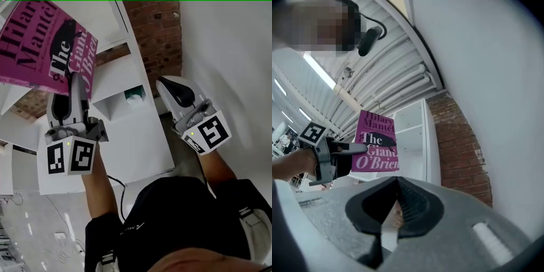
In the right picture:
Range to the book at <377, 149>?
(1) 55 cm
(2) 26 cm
2
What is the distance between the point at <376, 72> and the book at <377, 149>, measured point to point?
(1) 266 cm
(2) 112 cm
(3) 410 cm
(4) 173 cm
4
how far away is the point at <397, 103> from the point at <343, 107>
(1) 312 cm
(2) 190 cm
2
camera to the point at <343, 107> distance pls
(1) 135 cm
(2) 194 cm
2
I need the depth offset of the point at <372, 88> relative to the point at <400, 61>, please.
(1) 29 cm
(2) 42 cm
2
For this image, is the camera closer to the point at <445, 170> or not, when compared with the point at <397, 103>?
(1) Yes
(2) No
1
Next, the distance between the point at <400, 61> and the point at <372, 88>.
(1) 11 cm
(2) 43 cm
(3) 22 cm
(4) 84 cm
4
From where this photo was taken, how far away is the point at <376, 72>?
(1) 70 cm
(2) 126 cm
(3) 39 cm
2
